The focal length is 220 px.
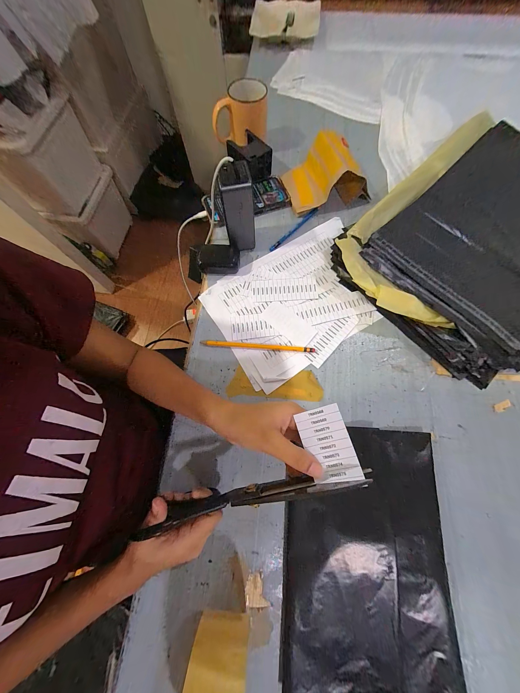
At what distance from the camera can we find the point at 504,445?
317mm

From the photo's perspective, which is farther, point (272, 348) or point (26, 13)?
point (26, 13)

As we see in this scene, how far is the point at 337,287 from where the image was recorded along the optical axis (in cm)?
40.2

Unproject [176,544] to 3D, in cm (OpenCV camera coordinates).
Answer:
(-8.7, 20.6, 23.1)

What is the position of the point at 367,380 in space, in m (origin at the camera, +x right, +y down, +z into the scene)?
(0.170, 0.053, 0.352)

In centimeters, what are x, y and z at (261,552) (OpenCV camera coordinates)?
(0.2, 26.3, 28.5)

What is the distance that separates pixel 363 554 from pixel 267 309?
0.356 meters

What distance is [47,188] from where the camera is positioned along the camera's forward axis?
3.014ft

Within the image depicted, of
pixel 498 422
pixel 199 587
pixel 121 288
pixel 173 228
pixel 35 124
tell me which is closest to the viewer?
pixel 199 587

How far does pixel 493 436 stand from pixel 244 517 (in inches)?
14.59

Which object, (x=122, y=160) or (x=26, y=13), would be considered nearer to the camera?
(x=26, y=13)

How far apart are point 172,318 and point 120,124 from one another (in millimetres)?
1097

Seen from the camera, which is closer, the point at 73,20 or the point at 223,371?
the point at 223,371

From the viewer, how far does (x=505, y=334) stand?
335 millimetres

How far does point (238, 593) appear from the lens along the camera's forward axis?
0.268m

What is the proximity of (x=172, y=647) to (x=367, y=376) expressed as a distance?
1.367 feet

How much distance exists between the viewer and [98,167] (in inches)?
47.12

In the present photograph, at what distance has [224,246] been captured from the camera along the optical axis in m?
0.408

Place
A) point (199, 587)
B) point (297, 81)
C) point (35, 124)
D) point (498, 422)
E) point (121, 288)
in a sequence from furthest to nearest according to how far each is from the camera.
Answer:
point (121, 288)
point (35, 124)
point (297, 81)
point (498, 422)
point (199, 587)

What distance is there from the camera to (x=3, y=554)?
14.9cm

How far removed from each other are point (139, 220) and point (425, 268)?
1.666 meters

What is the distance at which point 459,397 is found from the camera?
0.341 m

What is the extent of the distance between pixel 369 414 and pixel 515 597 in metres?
0.254
